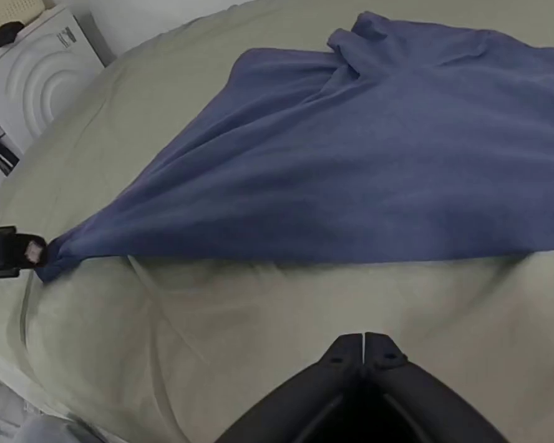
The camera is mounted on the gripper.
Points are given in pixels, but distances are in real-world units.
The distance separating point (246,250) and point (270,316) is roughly 2.4 in.
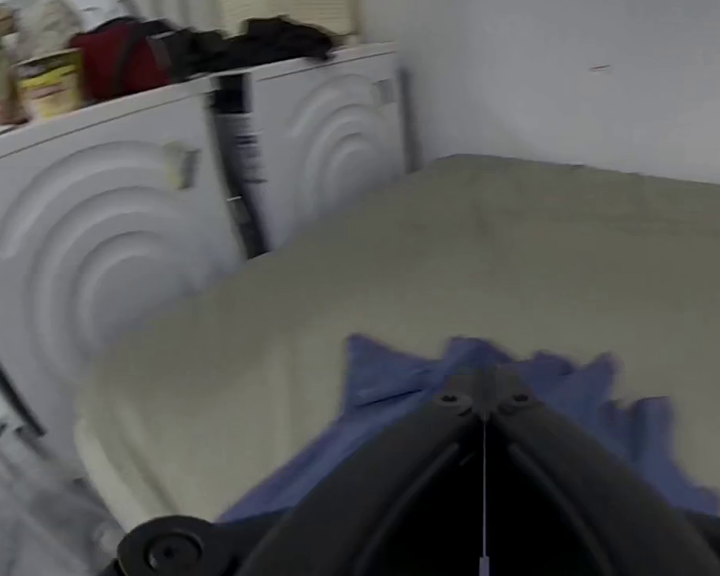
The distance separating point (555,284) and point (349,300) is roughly 12.1 in.
